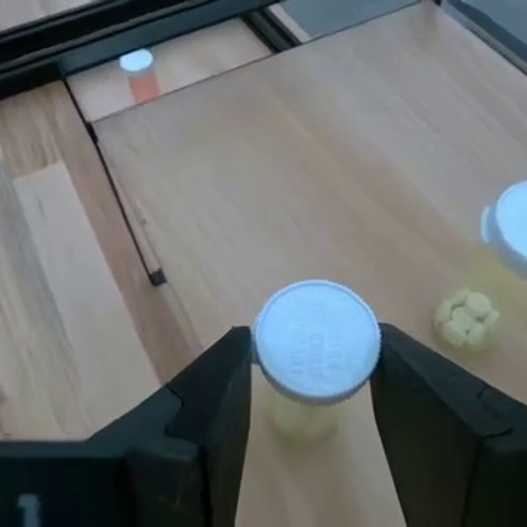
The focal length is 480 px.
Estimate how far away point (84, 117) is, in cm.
43.1
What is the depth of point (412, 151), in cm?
20.4
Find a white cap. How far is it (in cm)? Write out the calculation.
Pixel: (318, 331)
Edges: (273, 298), (361, 386)
Size in the image = √((361 − 273)² + (386 − 298)²) = 124 px
Actual size ≈ 2.6 cm
Depth = focal length × actual size / size in the image = 480 × 2.6 / 124 = 10.1 cm
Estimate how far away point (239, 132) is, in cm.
21.2
